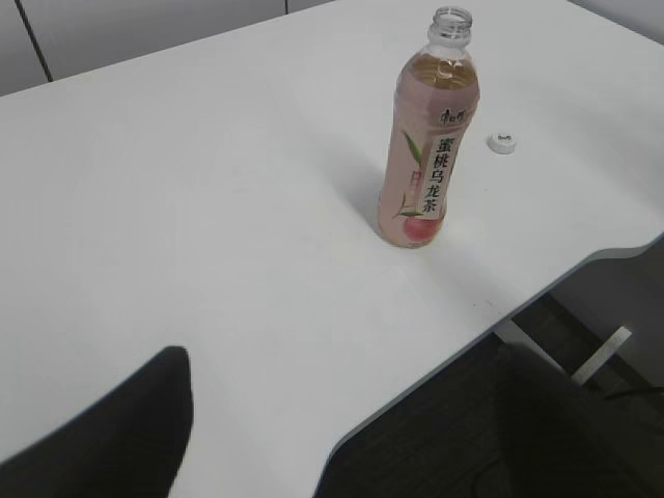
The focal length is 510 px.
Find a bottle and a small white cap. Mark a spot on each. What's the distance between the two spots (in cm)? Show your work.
Bottle: at (437, 95), depth: about 36.5 cm
Small white cap: at (501, 142), depth: about 58.4 cm
Gap across the image: about 11.8 cm
Depth gap = 58.4 - 36.5 = 21.9 cm
Straight-line distance = sqrt(gap across the image^2 + depth gap^2) = sqrt(11.8^2 + 21.9^2) = 24.9 cm
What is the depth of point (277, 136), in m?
0.590
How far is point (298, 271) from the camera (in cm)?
46.2
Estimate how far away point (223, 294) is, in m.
0.443
